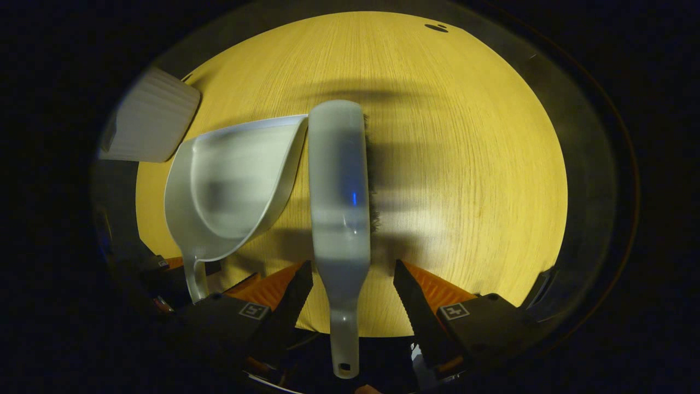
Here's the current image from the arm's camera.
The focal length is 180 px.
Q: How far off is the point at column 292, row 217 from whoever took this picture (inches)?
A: ~6.0 in.
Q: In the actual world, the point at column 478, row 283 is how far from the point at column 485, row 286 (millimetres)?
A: ~16 mm.
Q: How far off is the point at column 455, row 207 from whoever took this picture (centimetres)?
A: ~13.3 cm.
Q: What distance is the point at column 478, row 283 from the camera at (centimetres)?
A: ~13.3 cm.
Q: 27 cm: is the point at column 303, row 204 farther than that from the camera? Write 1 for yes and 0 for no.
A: 0
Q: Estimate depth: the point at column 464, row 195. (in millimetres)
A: ~131 mm.
